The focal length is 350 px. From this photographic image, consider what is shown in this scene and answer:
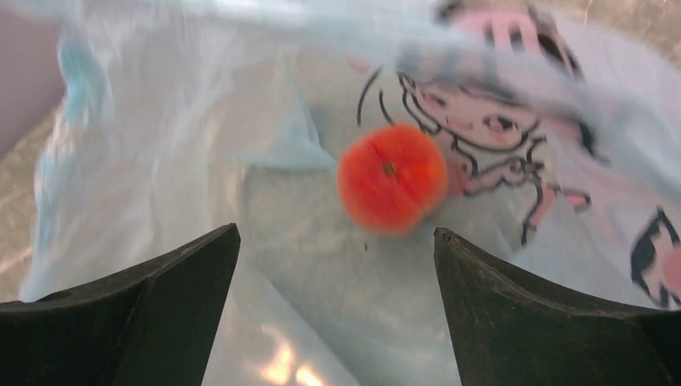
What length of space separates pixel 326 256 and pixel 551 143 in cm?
20.6

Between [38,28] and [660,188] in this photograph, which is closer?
[660,188]

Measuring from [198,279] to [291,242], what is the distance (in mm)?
192

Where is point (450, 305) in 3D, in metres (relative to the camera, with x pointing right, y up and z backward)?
(0.036, -0.040, -0.121)

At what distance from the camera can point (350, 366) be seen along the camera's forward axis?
25.5cm

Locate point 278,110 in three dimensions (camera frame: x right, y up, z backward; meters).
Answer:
(-0.069, 0.081, -0.351)

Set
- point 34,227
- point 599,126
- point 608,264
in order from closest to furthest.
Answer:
point 608,264 < point 599,126 < point 34,227

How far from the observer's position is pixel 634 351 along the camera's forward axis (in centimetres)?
4.5

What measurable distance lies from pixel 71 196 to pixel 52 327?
0.403 m

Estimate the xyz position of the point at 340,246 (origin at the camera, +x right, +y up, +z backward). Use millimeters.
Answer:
(-5, -45, -289)

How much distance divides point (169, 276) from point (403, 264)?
0.680 ft

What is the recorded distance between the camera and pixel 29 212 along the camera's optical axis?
373mm

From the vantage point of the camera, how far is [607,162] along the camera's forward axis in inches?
10.52

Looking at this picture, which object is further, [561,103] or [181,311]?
[561,103]

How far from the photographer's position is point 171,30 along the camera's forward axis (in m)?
0.424

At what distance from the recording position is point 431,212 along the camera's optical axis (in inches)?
11.14

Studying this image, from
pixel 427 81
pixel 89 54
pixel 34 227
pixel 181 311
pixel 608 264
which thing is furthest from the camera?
pixel 89 54

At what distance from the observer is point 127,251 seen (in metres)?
0.330

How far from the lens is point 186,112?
0.375m

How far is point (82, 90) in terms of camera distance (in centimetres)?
42.2

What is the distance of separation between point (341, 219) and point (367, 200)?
70mm

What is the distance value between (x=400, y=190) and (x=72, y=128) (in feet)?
1.327

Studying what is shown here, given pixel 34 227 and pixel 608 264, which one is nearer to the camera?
pixel 608 264
